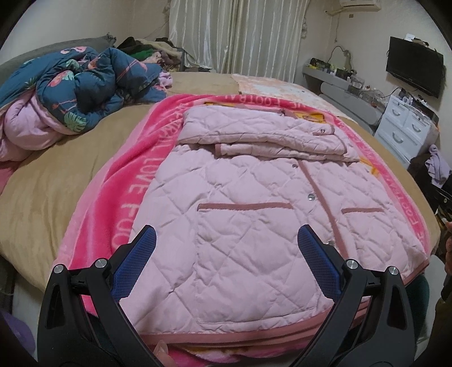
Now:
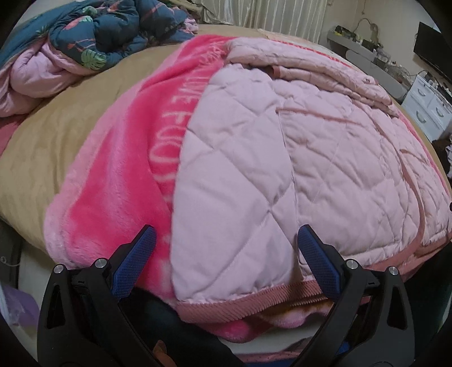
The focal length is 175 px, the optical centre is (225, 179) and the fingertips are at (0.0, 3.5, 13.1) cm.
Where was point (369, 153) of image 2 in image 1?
[277, 238]
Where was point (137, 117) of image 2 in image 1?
[102, 209]
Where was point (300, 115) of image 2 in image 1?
[216, 211]
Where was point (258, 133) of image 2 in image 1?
[174, 236]
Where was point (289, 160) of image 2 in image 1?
[195, 254]
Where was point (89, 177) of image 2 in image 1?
[75, 252]
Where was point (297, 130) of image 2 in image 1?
[206, 229]
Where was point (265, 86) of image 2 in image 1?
[199, 175]
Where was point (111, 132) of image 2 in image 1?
[87, 218]
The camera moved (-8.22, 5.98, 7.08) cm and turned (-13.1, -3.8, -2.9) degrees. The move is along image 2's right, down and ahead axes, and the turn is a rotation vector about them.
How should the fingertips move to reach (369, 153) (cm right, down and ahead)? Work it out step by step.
Same point in image 1: (277, 238)
Lens distortion: too large to triangulate
Depth by eye ≈ 14.5 cm
Right of the camera ≈ 16.2 cm
Down from the camera ≈ -3.0 cm
From the fingertips = (right, down, depth) − fingertips = (16.2, -3.0, 14.5) − (0.0, 3.5, 13.1) = (16.2, -6.5, 1.4) cm
Is that point where the fingertips would close? no
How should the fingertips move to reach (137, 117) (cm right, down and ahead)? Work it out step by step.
Same point in image 1: (102, 209)
Lens distortion: too large to triangulate
Depth by eye ≈ 17.6 cm
Right of the camera ≈ -10.4 cm
Down from the camera ≈ -7.3 cm
From the fingertips = (right, down, depth) − fingertips = (-10.4, -7.3, 17.6) − (0.0, 3.5, 13.1) = (-10.4, -10.8, 4.5) cm
Is that point where the fingertips would close? no
